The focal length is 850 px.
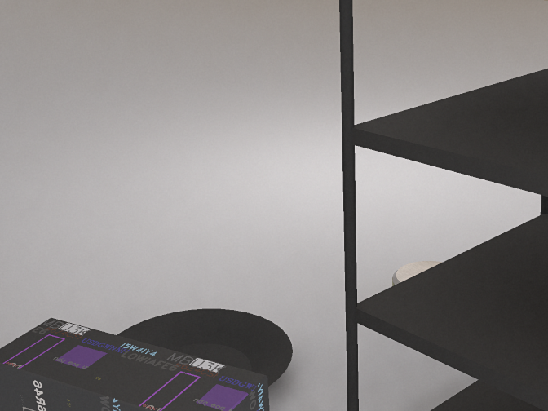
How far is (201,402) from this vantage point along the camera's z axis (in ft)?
1.447

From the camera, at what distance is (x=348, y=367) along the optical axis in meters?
0.656

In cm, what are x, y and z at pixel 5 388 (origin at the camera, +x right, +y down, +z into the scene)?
(-15.4, 10.5, 49.4)

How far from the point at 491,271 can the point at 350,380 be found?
0.145 m

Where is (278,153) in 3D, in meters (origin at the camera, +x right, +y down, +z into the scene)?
(0.008, -0.093, 1.522)

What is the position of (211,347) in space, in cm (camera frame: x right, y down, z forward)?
(-6.5, 14.8, 88.6)

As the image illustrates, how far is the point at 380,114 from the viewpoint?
5.717 feet

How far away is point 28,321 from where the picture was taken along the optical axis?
3.184 ft

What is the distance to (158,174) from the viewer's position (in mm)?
1445

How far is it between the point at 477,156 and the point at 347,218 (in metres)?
0.125

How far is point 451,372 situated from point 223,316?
0.817ft

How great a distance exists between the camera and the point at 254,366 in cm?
84.5

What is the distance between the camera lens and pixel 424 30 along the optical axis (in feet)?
8.770

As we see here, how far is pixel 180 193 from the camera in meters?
1.348

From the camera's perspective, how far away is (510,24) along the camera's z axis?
2.707m
